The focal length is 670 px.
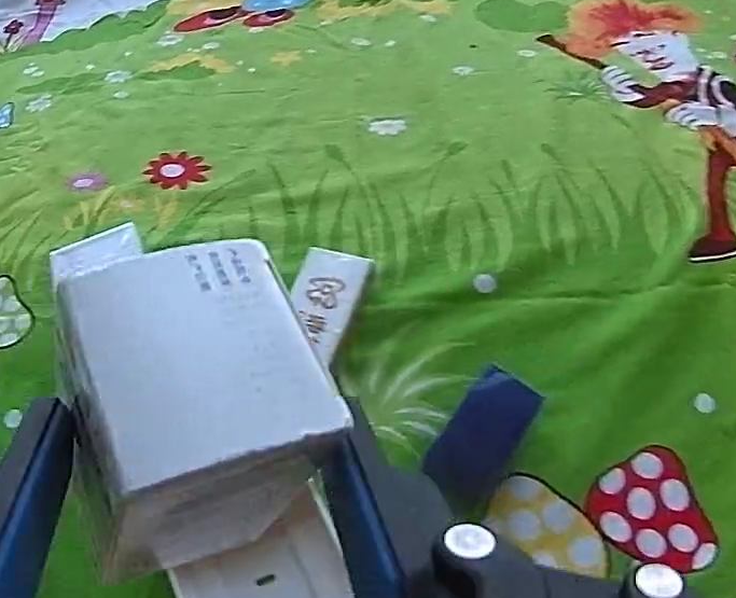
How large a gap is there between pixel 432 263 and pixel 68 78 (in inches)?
12.48

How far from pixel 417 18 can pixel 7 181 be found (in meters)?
0.308

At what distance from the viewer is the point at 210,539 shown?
124 mm

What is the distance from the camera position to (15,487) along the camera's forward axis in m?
0.082

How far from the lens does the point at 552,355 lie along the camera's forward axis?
28.8 centimetres

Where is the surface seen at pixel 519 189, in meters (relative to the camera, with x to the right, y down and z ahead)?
(0.083, -0.056, 0.347)

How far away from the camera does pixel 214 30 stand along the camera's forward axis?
46.4 cm

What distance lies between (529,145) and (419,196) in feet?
0.250

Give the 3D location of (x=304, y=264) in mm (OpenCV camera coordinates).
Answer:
(-29, -16, 302)

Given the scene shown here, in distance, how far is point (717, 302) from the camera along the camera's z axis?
0.297 meters

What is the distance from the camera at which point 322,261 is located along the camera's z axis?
11.93 inches

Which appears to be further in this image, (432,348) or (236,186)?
(236,186)

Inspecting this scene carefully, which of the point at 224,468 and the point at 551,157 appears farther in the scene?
the point at 551,157

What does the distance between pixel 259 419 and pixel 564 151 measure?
0.310 meters

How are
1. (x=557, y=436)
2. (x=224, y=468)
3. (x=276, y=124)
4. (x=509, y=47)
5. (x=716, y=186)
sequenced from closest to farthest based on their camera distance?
(x=224, y=468)
(x=557, y=436)
(x=716, y=186)
(x=276, y=124)
(x=509, y=47)

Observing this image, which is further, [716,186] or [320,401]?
[716,186]

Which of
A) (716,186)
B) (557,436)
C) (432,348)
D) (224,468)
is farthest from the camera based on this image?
(716,186)

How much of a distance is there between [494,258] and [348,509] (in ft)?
0.767

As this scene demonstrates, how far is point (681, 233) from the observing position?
32.2 centimetres

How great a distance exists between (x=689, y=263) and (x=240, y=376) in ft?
0.925

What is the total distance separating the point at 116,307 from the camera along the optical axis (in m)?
0.098

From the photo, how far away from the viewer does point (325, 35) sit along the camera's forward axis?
1.462 feet

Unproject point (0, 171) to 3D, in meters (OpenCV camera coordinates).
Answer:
(-0.240, -0.083, 0.383)
